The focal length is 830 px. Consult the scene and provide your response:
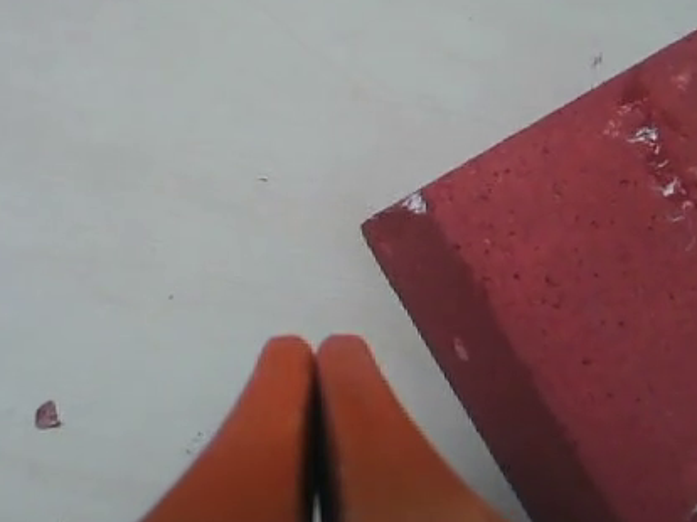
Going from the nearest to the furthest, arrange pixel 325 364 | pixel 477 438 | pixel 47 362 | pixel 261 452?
1. pixel 261 452
2. pixel 325 364
3. pixel 47 362
4. pixel 477 438

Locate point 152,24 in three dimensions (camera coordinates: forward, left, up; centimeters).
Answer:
(25.6, 6.3, 7.5)

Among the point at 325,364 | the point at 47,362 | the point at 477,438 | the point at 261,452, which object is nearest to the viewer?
the point at 261,452

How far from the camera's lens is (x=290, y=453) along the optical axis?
87 millimetres

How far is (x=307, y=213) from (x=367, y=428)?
0.574 ft

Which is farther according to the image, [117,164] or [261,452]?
[117,164]

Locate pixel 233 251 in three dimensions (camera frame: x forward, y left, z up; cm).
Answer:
(25.2, 3.5, 0.3)

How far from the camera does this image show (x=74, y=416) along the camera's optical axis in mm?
230

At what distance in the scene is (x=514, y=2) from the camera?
303 millimetres

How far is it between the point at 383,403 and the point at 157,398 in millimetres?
154

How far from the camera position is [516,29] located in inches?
11.83

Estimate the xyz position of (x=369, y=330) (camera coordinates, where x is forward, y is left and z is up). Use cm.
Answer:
(26.2, -0.6, -2.2)

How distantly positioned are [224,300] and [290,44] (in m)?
0.089

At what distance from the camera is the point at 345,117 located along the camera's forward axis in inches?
10.72

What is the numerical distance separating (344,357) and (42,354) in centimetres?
14.8

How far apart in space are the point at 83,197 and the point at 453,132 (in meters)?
0.125

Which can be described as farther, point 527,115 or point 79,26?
point 527,115

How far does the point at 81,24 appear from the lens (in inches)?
9.80

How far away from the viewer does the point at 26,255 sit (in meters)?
0.233

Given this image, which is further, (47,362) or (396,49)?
(396,49)

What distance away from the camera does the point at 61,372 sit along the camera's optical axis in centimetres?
23.1

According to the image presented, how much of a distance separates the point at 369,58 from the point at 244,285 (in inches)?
3.55

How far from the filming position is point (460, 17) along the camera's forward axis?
0.965ft
